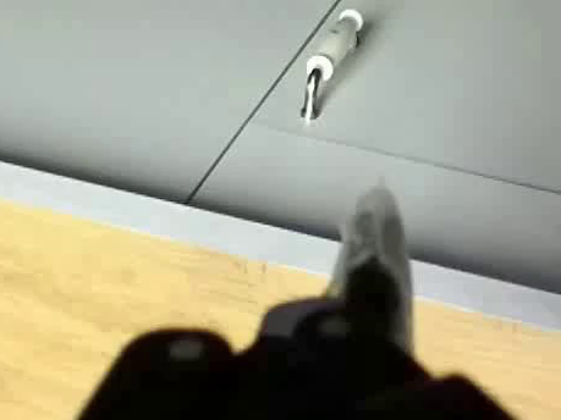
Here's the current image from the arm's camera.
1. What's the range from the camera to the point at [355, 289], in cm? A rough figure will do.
Somewhere near 13 cm.
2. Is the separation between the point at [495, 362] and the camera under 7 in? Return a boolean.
false
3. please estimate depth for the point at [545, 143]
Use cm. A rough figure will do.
48 cm, roughly.
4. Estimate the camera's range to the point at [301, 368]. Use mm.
It's roughly 113 mm from the lens.
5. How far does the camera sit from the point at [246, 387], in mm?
I'd say 117 mm.
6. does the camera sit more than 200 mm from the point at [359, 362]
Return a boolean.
false
